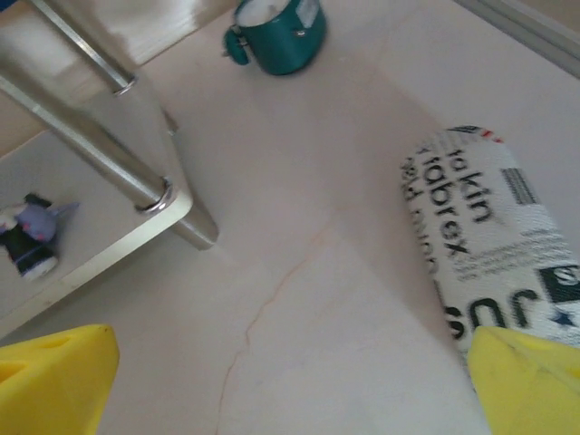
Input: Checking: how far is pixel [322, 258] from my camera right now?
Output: Estimated at 24.0 centimeters.
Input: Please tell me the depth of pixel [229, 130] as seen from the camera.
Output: Maybe 34.5 centimeters.
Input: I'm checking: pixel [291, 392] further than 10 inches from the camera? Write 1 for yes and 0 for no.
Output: 0
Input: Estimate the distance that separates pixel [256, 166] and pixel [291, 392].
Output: Best guess: 18.0 centimeters.
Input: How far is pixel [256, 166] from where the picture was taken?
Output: Close to 30.7 centimeters.
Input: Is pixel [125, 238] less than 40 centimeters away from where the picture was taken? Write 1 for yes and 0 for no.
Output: 1
